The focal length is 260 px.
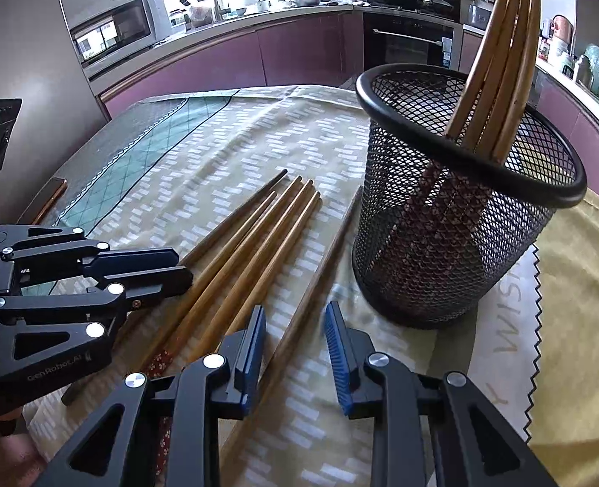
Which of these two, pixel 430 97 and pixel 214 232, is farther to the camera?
pixel 214 232

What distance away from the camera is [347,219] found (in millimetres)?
171

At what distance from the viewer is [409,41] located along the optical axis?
160.0 centimetres

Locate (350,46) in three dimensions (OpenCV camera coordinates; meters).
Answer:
(0.469, -1.778, 1.837)

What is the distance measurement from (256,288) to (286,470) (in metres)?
0.098

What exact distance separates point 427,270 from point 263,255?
96 mm

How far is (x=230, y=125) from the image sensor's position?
0.271m

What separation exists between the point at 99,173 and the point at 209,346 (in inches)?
11.47

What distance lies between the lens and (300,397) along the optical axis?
0.110m

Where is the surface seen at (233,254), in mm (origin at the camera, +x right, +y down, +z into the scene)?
(-41, 7, 158)

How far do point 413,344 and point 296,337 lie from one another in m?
0.062

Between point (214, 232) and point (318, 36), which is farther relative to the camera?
point (318, 36)

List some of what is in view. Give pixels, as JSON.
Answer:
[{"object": "black mesh holder", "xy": [442, 252]}, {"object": "yellow cloth", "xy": [582, 294]}]

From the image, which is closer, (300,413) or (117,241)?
(300,413)

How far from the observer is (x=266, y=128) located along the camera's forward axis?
253 millimetres

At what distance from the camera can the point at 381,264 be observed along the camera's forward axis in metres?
0.114

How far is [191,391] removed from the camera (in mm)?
63

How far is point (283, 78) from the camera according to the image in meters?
1.217
